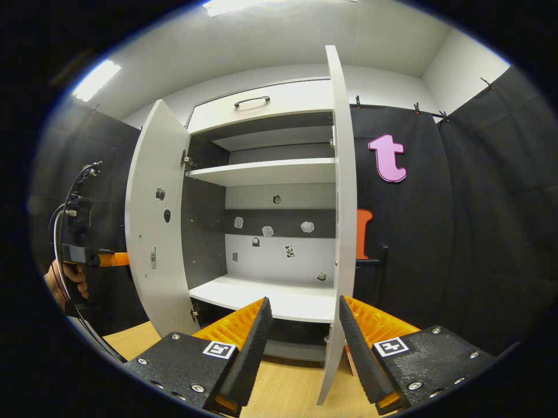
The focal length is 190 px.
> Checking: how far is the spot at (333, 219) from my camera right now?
Roughly 73 centimetres from the viewpoint.
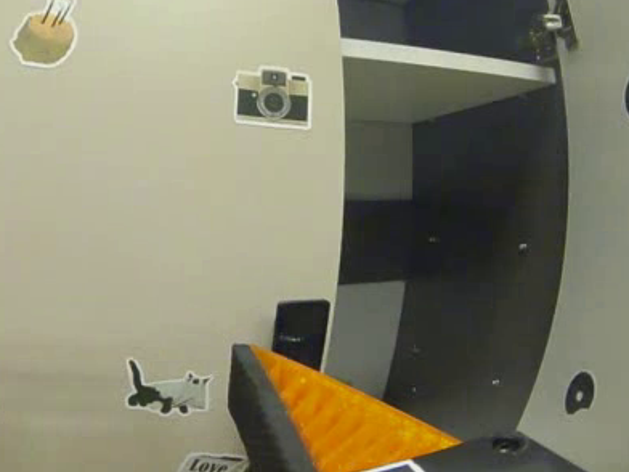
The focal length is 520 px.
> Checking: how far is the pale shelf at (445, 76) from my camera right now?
Roughly 43 centimetres from the viewpoint.
